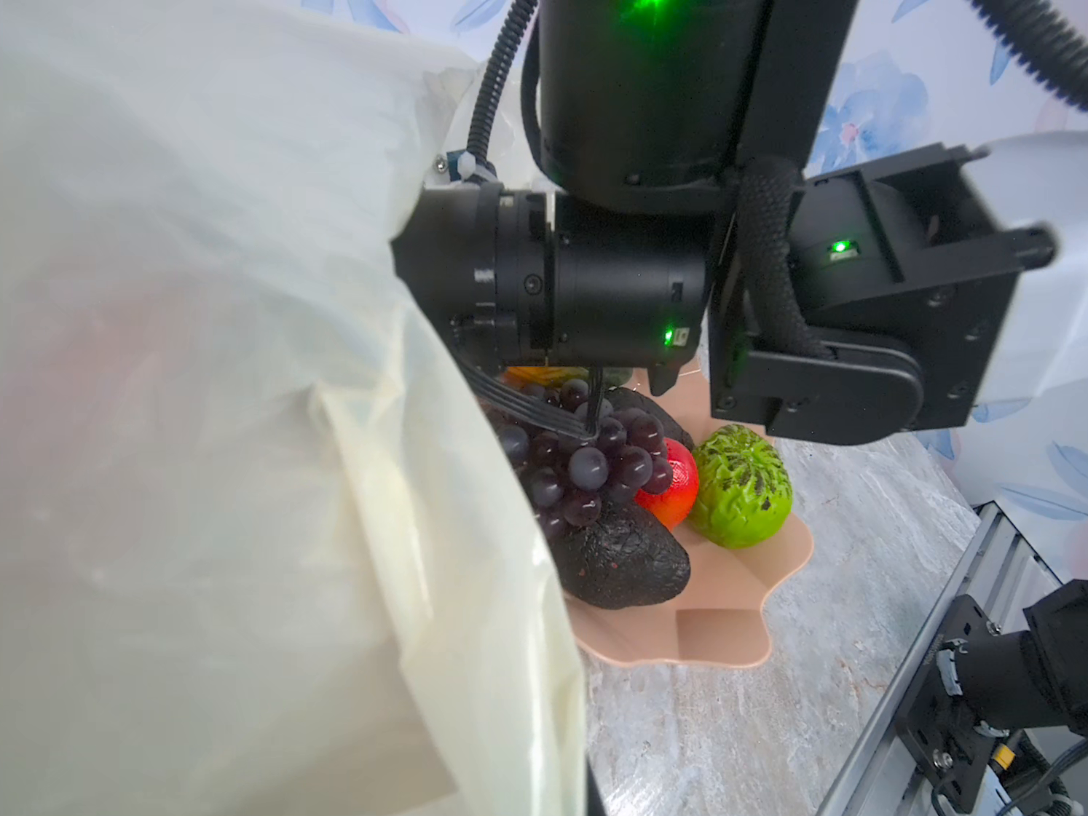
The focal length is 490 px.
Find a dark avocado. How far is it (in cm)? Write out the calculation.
Position in the image: (623, 562)
Endpoints: (579, 598), (665, 528)
Size in the image = sqrt((665 - 579)**2 + (598 - 528)**2) = 111 px
Physical size ~ 5.9 cm
Depth = focal length * physical size / size in the image = 490 * 5.9 / 111 = 26.0 cm
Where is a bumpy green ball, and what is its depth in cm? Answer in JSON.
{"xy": [739, 514], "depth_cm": 29.5}
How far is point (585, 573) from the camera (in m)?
0.258
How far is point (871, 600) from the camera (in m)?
0.426
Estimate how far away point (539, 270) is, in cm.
13.5
